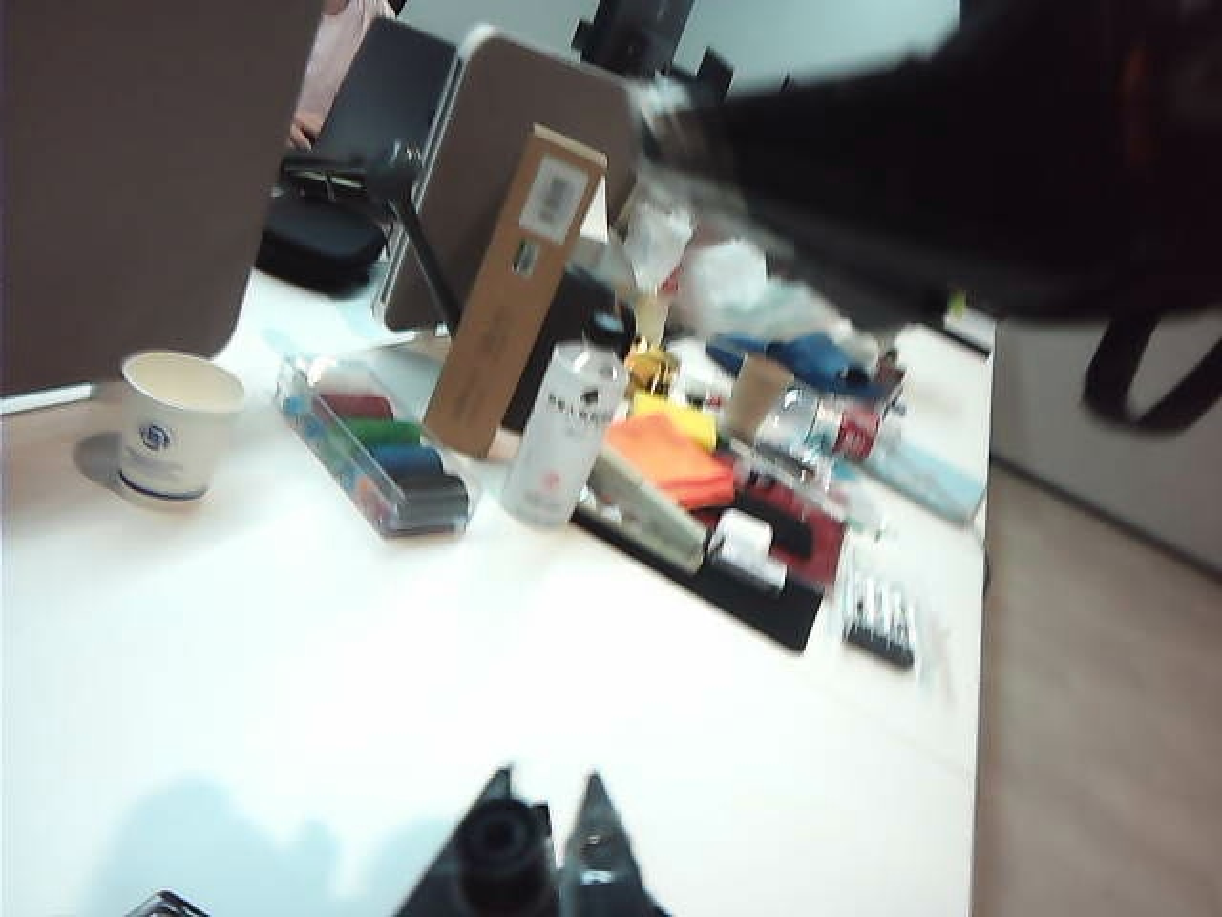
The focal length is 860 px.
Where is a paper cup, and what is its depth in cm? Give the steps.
Position in the image: (178, 421)
Edge pixels: (178, 500), (184, 353)
Size in the image = √((184 - 178)² + (500 - 353)²) = 147 px
Actual size ≈ 9.8 cm
Distance from the camera = focal length × actual size / size in the image = 860 × 9.8 / 147 = 57.3 cm
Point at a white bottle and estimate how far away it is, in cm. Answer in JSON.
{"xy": [562, 436], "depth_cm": 70.4}
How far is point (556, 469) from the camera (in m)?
0.717
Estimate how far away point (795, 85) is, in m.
0.159
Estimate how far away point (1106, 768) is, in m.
2.303
